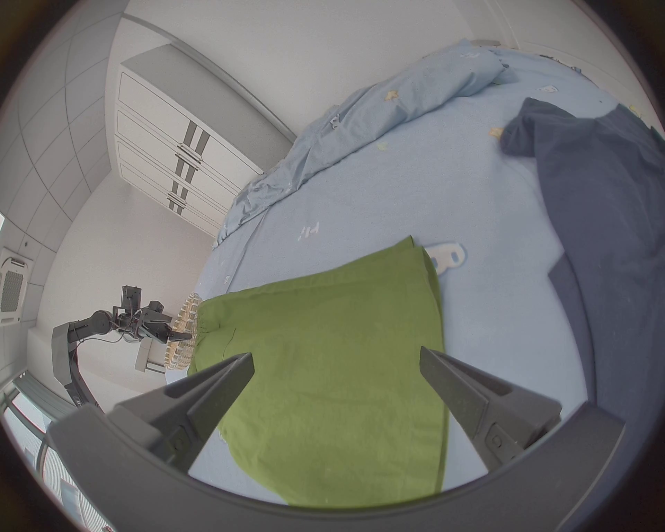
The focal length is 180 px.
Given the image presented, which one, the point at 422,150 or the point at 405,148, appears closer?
the point at 422,150

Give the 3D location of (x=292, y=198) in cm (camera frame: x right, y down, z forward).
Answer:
(-11.4, -19.6, 49.2)

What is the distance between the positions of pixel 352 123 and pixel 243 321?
19.41 inches

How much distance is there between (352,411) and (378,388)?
2.9 cm

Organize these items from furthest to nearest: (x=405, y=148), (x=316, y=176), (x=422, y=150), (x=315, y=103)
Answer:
(x=315, y=103)
(x=316, y=176)
(x=405, y=148)
(x=422, y=150)

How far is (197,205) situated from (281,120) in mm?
1230

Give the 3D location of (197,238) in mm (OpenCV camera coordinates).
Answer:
(-1876, -402, 2147)

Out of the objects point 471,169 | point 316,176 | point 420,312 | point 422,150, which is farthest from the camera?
point 316,176

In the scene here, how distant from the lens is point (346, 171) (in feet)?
1.168

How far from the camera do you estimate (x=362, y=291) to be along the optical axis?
0.592 feet

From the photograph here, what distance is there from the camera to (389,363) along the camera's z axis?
0.129 m

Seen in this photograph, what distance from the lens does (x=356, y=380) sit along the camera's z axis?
13.4 centimetres

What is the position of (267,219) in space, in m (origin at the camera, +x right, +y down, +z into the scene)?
(-0.205, -0.152, 0.549)

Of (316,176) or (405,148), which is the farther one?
(316,176)

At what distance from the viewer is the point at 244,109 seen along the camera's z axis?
103.1 centimetres

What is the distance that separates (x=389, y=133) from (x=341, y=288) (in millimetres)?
360

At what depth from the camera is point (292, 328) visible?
20.6 centimetres

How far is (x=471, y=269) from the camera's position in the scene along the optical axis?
4.91 inches

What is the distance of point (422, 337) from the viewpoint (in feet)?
0.406

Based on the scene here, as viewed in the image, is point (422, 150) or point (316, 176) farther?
point (316, 176)

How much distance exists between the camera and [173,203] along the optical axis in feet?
5.337

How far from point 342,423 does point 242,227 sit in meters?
0.834

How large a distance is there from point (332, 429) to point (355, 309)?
0.110 meters
